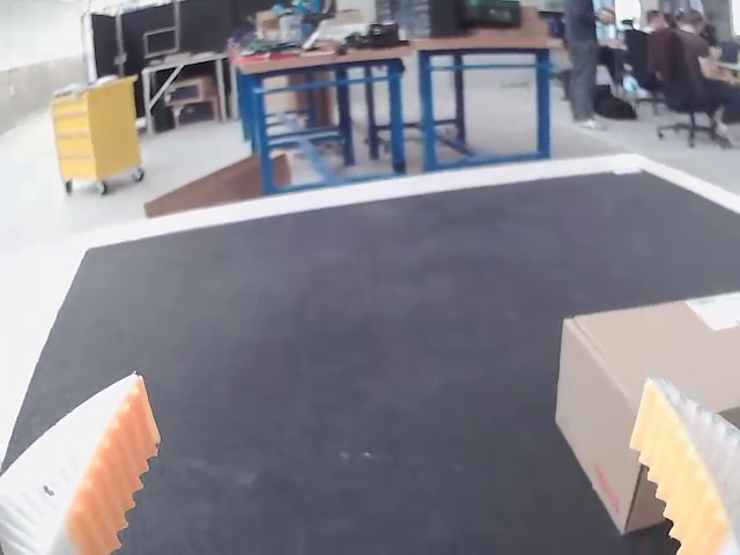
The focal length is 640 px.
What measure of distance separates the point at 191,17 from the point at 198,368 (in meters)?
8.178

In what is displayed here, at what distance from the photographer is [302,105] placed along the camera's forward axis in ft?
19.958

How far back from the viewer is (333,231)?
2.872 ft

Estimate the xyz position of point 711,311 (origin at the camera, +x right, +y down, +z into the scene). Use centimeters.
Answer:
(22.2, 1.6, 40.4)

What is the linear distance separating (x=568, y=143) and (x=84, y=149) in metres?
4.035

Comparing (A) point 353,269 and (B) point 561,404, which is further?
(A) point 353,269

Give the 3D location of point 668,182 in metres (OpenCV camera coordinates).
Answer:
(0.491, -0.195, 1.053)

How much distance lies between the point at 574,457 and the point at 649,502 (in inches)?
3.44

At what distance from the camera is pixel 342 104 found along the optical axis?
4.434 m

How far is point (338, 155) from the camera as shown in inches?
188.23

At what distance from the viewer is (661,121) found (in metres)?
6.074

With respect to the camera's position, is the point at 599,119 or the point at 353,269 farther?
the point at 599,119

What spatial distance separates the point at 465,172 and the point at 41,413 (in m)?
0.852

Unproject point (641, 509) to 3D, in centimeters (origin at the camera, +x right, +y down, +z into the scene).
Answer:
(14.4, 13.1, 33.3)

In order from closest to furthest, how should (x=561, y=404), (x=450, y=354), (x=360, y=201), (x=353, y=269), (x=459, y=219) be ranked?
(x=561, y=404) < (x=450, y=354) < (x=353, y=269) < (x=459, y=219) < (x=360, y=201)

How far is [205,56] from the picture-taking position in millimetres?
7481

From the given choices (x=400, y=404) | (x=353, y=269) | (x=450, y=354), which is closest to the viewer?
(x=400, y=404)

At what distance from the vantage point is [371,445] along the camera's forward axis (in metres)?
0.444

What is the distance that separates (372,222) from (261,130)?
2295 mm

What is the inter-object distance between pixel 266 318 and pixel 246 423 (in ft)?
0.608

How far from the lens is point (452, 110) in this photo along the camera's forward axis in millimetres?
5681

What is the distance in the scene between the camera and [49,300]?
28.47 inches

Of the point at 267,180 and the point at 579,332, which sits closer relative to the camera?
the point at 579,332
